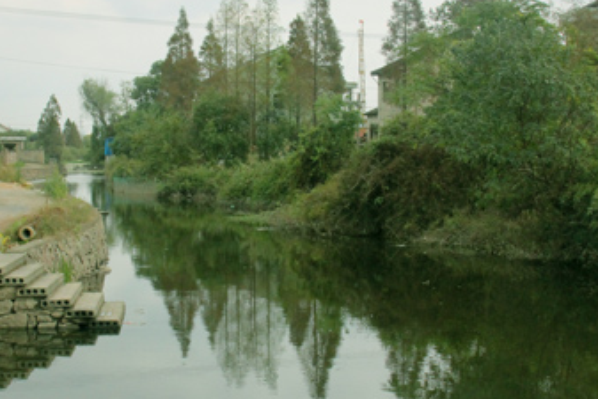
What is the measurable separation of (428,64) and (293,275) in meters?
15.9

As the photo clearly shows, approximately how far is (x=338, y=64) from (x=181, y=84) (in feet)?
36.4

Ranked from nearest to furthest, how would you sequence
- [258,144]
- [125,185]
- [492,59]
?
[492,59] → [258,144] → [125,185]

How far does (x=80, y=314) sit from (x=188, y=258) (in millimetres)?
10644

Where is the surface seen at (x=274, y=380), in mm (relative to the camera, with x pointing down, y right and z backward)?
(2206, -303, -11068)

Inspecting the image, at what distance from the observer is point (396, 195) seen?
96.5ft

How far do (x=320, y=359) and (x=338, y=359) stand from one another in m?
0.24

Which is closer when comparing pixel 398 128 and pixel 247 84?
pixel 398 128

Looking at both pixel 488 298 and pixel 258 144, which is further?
pixel 258 144

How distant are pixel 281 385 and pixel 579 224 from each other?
13.8 meters

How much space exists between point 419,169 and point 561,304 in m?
12.2

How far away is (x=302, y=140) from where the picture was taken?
38260 mm

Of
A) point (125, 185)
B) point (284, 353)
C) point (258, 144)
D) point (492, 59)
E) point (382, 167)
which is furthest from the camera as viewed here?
point (125, 185)

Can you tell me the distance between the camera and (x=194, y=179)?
53.8m

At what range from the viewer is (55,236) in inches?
681

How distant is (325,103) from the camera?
37568mm

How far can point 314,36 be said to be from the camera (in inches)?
1976

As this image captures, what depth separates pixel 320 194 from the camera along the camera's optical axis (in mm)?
33126

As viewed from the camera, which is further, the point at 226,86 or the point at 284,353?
the point at 226,86

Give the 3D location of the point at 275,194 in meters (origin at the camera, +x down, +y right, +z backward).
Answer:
(-0.23, -1.04, -40.91)

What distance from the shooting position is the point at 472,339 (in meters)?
13.5

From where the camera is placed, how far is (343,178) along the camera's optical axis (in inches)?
1240

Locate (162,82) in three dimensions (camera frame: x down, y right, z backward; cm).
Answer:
(-872, -1019, -6804)
